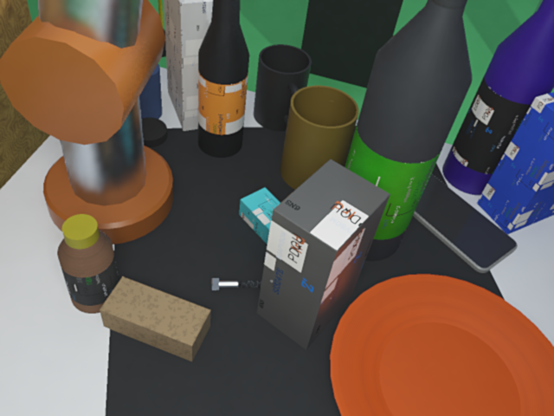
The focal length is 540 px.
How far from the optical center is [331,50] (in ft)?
6.932

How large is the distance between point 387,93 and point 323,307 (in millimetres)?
200

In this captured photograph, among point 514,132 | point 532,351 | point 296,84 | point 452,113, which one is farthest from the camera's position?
point 296,84

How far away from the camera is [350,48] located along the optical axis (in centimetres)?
208.3

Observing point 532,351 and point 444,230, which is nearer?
point 532,351

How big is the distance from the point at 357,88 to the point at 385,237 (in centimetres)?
167.2

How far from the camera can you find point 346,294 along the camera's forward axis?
0.564m

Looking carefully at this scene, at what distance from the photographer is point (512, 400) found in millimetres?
529

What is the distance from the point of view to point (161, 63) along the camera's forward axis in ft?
7.045

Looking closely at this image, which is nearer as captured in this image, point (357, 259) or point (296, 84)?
point (357, 259)

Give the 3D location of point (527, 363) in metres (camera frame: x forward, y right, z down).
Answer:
(0.551, 0.254, 0.157)

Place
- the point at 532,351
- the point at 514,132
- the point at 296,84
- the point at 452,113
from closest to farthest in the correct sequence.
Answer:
the point at 452,113, the point at 532,351, the point at 514,132, the point at 296,84

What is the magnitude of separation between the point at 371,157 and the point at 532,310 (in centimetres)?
26.7

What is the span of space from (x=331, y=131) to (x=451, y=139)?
1.534 m

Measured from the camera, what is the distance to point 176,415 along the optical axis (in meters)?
0.488

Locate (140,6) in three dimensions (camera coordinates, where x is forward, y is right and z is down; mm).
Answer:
(468, -117, -173)

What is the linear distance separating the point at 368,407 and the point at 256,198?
26.1cm

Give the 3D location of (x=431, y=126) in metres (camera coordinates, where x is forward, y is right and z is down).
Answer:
(0.486, 0.138, -0.072)

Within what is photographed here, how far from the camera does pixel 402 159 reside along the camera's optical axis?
0.513 metres

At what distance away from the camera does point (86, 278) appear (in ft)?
1.646

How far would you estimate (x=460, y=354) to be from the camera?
1.826 ft

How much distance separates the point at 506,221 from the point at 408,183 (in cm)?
21.3
